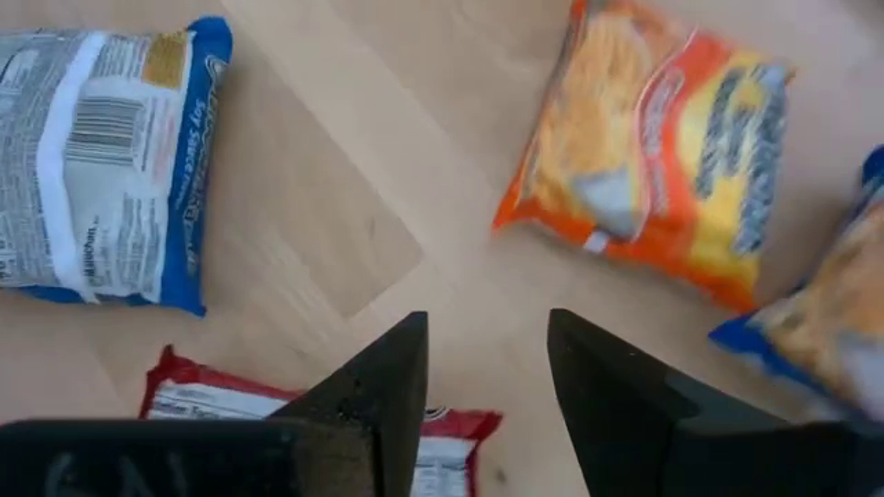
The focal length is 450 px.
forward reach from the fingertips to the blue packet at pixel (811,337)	37 millimeters
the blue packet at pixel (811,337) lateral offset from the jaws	116 millimeters right
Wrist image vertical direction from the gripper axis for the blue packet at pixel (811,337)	down
